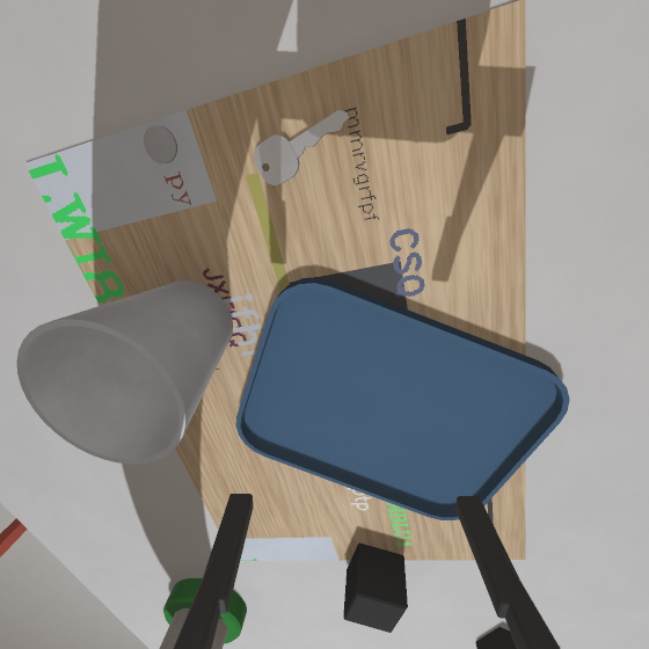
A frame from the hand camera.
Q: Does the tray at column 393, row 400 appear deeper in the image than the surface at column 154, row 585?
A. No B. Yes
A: A
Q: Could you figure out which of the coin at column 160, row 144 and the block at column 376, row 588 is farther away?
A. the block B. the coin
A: A
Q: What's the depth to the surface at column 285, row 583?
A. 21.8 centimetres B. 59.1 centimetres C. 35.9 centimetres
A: C
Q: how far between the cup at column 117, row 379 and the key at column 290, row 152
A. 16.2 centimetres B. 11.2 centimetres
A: A
